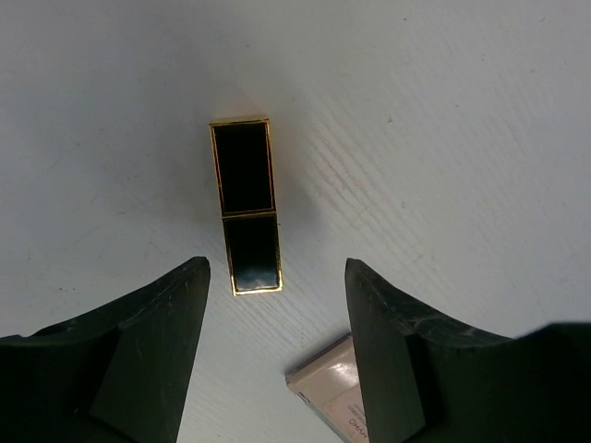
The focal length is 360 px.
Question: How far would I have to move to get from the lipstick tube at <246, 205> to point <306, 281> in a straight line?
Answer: 5.8 centimeters

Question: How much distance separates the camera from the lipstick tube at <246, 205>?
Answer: 14.9 centimeters

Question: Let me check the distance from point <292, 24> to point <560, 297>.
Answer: 20.8 centimeters

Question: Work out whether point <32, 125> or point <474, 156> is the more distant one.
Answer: point <474, 156>

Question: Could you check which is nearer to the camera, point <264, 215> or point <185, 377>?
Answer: point <185, 377>

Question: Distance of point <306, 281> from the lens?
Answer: 18.5 centimeters

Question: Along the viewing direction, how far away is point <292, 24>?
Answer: 14.3 centimeters

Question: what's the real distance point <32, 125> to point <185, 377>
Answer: 11.8 centimeters

